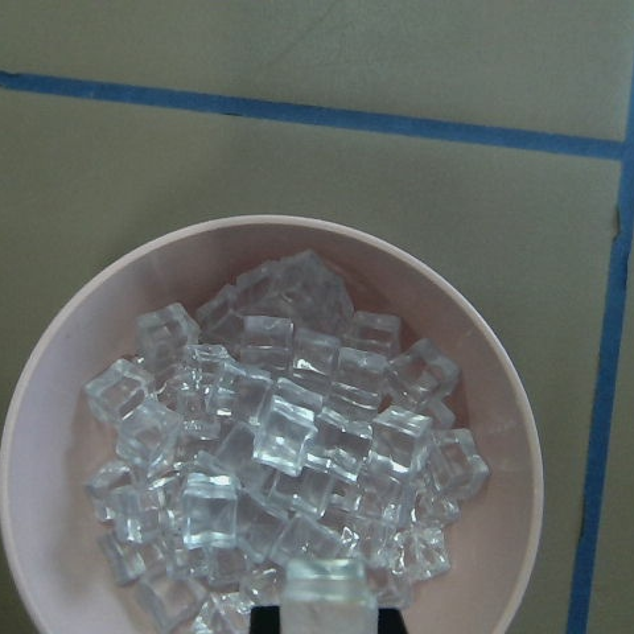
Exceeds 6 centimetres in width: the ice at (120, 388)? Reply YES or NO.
NO
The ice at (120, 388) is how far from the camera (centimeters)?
27.9 centimetres
